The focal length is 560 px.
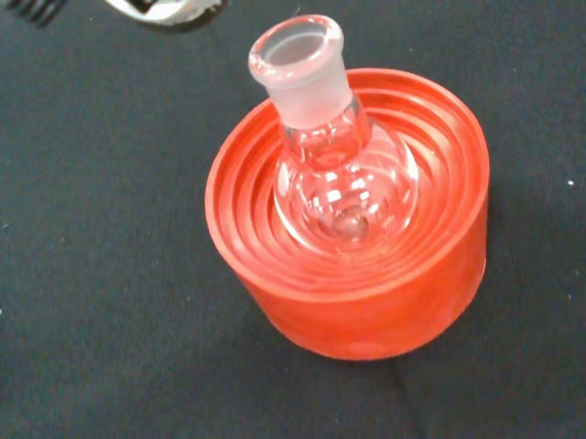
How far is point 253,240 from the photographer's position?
190 millimetres

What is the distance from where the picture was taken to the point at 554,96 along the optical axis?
0.799 ft

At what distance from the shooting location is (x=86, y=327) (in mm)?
237

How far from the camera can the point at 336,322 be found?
174 mm

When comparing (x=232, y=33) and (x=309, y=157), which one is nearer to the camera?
(x=309, y=157)

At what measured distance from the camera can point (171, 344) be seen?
0.224m

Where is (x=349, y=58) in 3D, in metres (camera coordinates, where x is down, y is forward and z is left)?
(-0.082, 0.284, -0.027)

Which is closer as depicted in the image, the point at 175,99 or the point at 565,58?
the point at 565,58

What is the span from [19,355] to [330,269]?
147 mm

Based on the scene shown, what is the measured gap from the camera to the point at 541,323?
196 millimetres

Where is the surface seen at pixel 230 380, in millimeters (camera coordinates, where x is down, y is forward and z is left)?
(61, 211, 25)

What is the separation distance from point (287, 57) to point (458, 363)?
11.9 cm

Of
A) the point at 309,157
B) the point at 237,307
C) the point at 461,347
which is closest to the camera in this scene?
the point at 309,157

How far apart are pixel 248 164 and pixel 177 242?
0.065m

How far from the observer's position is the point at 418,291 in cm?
16.7

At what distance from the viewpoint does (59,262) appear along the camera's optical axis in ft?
0.849

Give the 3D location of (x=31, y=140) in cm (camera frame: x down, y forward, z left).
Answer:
(-4.4, 30.6, 14.3)

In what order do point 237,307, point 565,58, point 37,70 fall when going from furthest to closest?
point 37,70, point 565,58, point 237,307

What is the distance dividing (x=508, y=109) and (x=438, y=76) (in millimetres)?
37

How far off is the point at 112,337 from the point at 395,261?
12.8 centimetres

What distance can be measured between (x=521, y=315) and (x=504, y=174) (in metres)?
0.061

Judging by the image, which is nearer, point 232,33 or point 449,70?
point 449,70

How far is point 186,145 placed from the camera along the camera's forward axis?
0.278 metres
